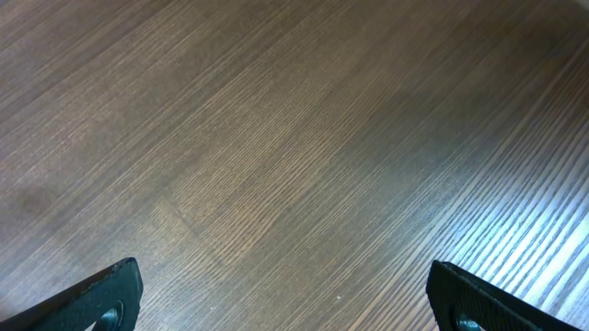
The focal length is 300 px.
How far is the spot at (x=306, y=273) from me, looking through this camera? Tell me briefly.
Maybe 29 centimetres.
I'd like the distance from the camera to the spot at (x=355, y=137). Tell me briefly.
The spot at (x=355, y=137) sits about 31 centimetres away.
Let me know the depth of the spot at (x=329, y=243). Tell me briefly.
Somewhere near 29 centimetres.
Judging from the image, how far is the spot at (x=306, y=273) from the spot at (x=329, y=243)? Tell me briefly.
Looks like 4 centimetres.
